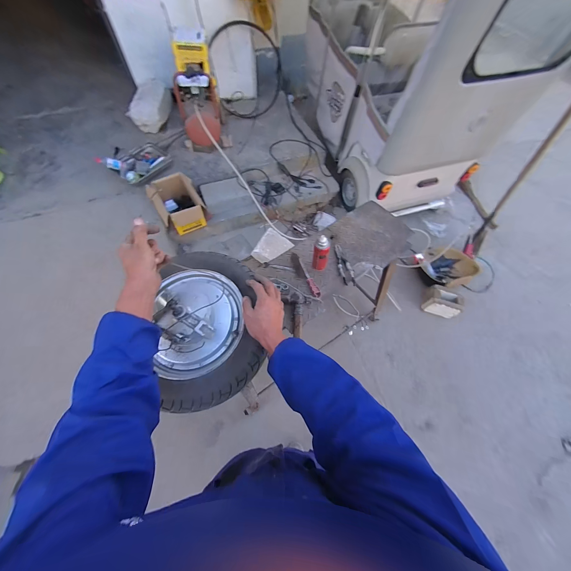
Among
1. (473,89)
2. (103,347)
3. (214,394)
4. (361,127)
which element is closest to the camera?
(103,347)

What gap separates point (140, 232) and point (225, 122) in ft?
6.729

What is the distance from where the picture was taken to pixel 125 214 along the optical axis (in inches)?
70.53

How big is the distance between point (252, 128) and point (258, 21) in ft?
2.437

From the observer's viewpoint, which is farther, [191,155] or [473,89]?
[191,155]

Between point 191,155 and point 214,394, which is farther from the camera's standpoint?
point 191,155

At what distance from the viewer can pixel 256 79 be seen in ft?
7.323

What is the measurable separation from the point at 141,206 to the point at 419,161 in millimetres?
1966

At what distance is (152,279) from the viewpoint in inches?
18.93

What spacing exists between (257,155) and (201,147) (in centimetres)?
43.1

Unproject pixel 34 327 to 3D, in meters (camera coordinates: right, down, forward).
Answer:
(-1.540, 0.258, 1.502)

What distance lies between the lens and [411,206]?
1998 mm

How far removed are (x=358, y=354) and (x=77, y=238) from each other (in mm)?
2071

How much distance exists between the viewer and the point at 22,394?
142.5cm

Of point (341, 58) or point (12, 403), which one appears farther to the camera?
point (341, 58)

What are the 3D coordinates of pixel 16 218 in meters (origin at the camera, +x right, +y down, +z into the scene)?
(-1.775, -0.440, 1.616)

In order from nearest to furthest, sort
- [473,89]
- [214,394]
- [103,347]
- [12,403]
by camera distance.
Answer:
1. [103,347]
2. [214,394]
3. [473,89]
4. [12,403]

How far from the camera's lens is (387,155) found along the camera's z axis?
153.9 centimetres

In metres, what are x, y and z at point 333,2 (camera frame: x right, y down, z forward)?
(0.380, -2.247, 1.947)

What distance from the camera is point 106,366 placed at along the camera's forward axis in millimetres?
384

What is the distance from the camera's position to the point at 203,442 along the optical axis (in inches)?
54.65

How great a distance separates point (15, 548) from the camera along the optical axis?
0.222 meters

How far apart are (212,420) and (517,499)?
1.904m
